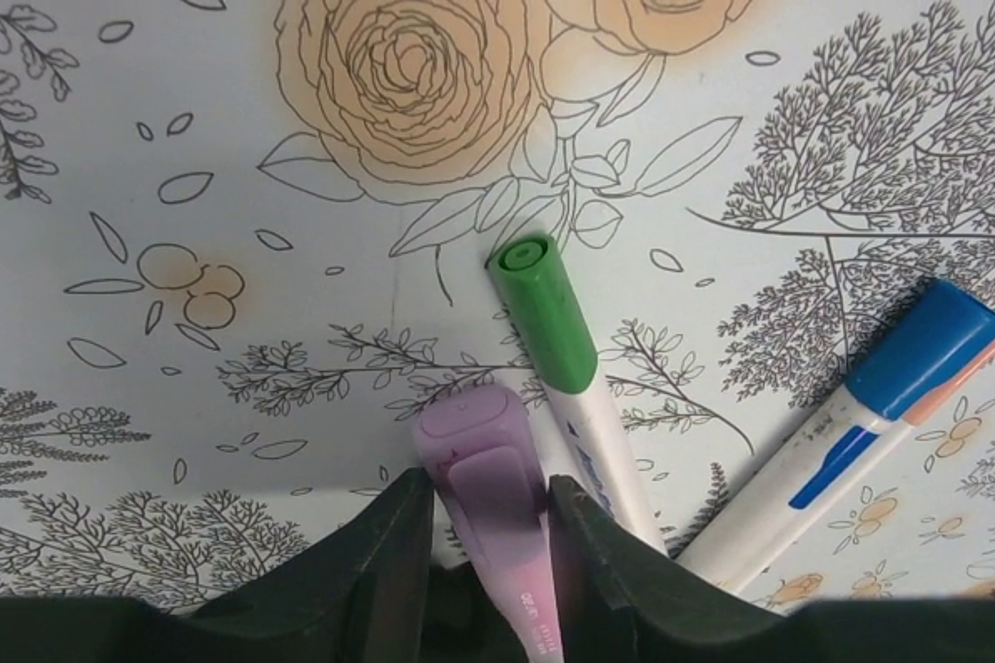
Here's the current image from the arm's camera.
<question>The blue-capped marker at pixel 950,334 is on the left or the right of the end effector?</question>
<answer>right</answer>
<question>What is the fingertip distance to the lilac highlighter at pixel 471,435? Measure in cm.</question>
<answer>2.4 centimetres</answer>
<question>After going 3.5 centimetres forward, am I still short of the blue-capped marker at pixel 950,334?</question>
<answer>no</answer>
